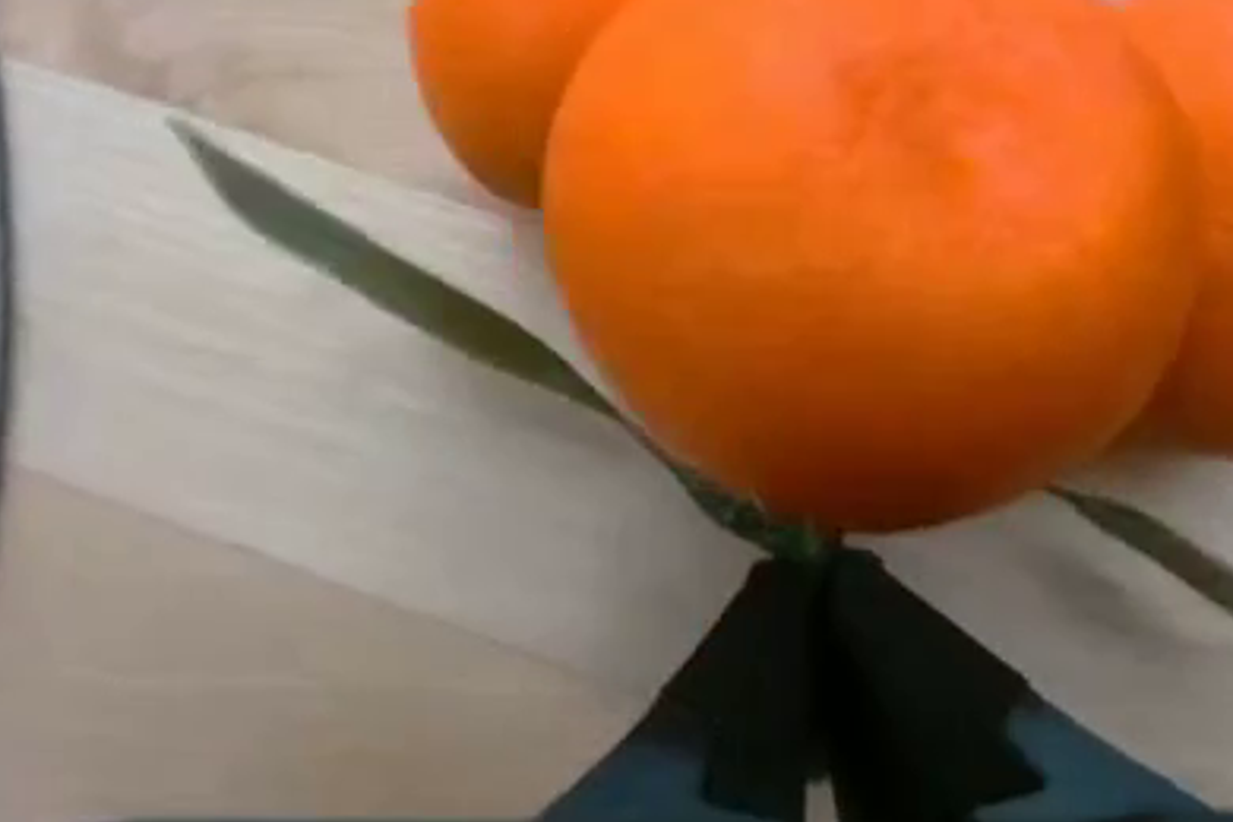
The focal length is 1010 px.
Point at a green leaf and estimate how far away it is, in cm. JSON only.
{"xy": [282, 216], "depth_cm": 12.2}
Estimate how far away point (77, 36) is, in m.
0.126
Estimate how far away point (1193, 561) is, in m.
0.114
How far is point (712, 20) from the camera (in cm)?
7.5
